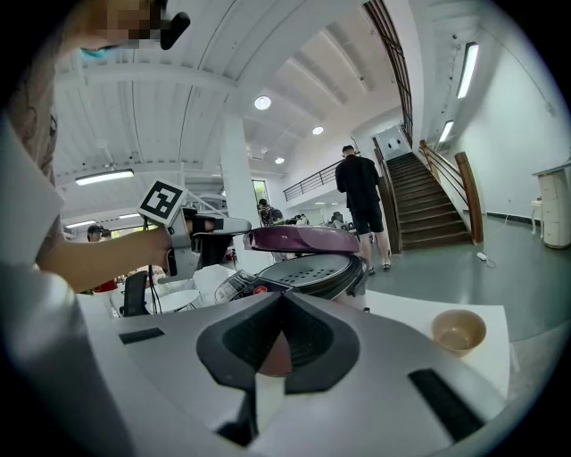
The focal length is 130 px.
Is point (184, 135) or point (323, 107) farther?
point (323, 107)

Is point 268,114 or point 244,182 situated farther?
point 268,114

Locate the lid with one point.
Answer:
[303, 237]

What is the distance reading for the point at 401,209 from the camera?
2.39 meters

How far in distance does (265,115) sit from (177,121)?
4894 millimetres

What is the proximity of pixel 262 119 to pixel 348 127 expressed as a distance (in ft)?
13.57

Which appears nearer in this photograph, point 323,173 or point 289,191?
point 323,173

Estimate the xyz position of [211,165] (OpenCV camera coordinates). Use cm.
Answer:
(-148.2, -121.7, 238.5)

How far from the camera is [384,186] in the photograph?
74.49 inches

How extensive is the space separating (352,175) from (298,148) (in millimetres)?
7347

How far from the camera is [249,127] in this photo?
16.760ft

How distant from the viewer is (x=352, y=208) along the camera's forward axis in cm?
159.4

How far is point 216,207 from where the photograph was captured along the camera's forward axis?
146.5cm

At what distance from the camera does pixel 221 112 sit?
4.500ft

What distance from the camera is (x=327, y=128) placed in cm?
607.2

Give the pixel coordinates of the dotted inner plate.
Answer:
[312, 268]

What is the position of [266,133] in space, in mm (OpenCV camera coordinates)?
(-906, -4561, 5851)

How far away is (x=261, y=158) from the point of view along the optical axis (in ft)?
22.30

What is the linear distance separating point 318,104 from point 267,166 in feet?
13.88
